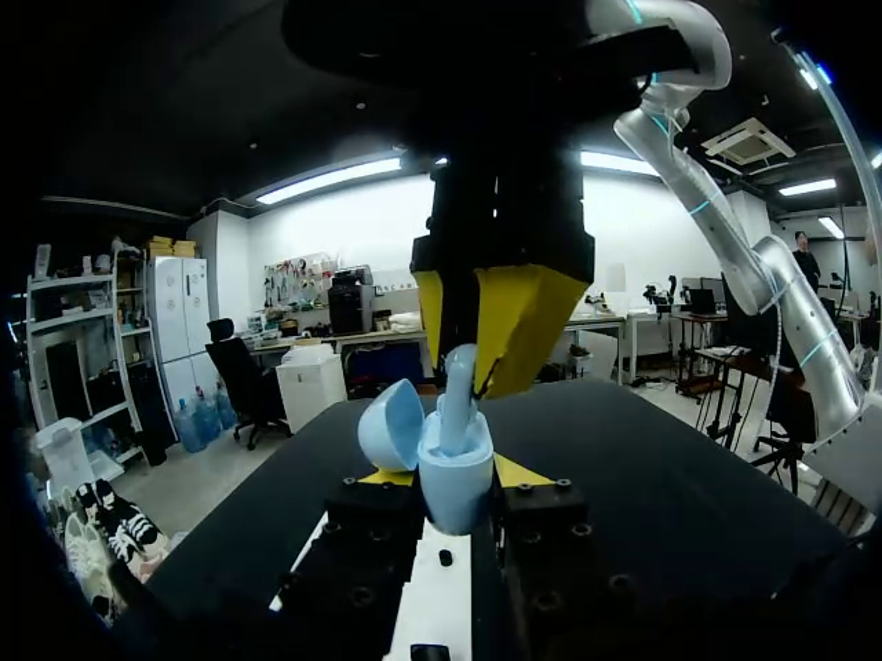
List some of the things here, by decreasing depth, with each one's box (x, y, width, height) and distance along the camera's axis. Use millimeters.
1. white storage bin: [576, 330, 41, 49], 2597 mm
2. blue water bottle: [216, 381, 21, 49], 2164 mm
3. white storage bin: [276, 346, 71, 86], 1968 mm
4. black office chair: [207, 319, 84, 131], 1926 mm

